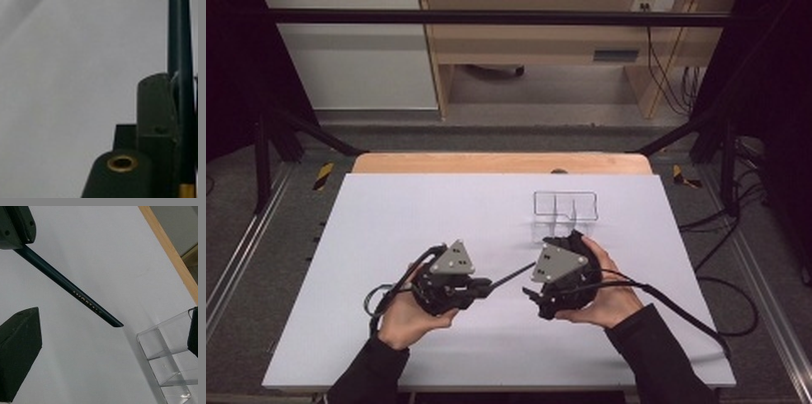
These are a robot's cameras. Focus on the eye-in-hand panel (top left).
Does the camera see the surface at (89, 159) at a greater distance than the surface at (156, 130)? (Y/N)
=> Y.
Camera distance of the surface at (94, 120)?
=> It's 9 inches away.
From where this photo was taken, how far away is the surface at (150, 132)?
=> Its depth is about 3 inches.
Along the viewing direction, how far away is the surface at (0, 40)?
=> That's 11 inches.
How far away from the viewer does the surface at (19, 0) sit?
=> Roughly 12 inches from the viewpoint.
Say how far the surface at (94, 120) is from the surface at (150, 132).
=> It's about 7 inches.
